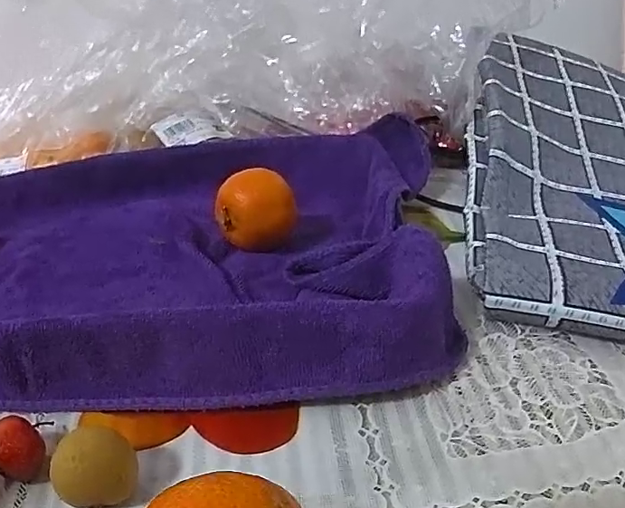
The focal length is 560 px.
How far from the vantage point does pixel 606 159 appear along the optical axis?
331mm

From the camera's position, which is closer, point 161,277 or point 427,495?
point 427,495

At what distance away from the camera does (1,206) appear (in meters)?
0.359

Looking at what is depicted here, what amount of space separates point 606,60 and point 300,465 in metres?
0.594

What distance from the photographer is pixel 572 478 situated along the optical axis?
0.514ft

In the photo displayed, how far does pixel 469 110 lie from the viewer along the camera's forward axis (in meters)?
0.367

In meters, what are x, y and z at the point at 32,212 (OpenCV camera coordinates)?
(-0.193, -0.038, 0.360)

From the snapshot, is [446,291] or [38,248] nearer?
[446,291]

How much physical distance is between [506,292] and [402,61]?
0.706ft

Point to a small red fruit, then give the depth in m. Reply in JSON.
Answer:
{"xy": [15, 449], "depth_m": 0.156}

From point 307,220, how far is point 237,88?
6.08 inches

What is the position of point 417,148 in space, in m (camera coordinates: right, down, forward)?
(0.066, -0.068, 0.346)

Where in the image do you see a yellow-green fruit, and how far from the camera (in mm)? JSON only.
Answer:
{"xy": [93, 466], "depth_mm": 147}

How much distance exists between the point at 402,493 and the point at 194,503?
0.278 ft

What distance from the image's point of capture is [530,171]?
31.3cm

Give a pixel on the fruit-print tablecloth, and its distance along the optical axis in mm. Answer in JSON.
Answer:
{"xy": [487, 451], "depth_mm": 170}

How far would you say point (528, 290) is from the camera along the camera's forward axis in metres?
0.220

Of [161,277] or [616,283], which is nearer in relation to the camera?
[616,283]

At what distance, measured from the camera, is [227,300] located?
0.238 meters

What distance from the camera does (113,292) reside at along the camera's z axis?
0.262 m
